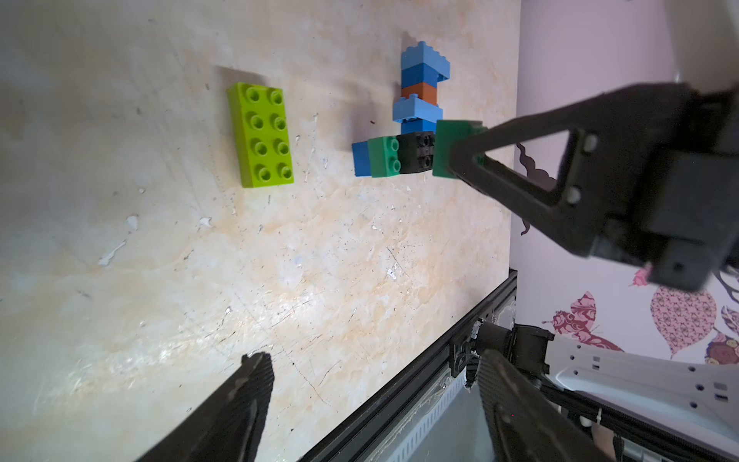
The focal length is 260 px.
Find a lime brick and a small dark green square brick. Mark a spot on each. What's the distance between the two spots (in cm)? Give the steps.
Lime brick: at (255, 101), depth: about 16.7 cm
Small dark green square brick: at (383, 146), depth: about 21.4 cm
Gap across the image: about 8.6 cm
Depth gap = 21.4 - 16.7 = 4.7 cm
Straight-line distance = sqrt(gap across the image^2 + depth gap^2) = sqrt(8.6^2 + 4.7^2) = 9.8 cm
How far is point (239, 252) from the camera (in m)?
0.189
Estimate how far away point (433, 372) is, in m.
0.422
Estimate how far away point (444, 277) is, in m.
0.429
